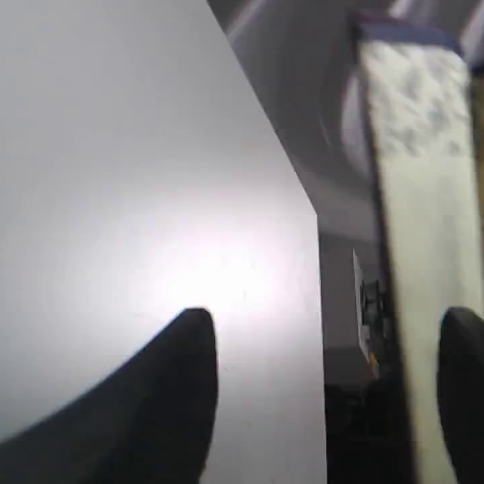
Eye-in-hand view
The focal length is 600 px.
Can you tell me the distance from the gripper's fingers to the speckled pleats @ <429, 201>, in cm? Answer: Distance is 4.2 cm.
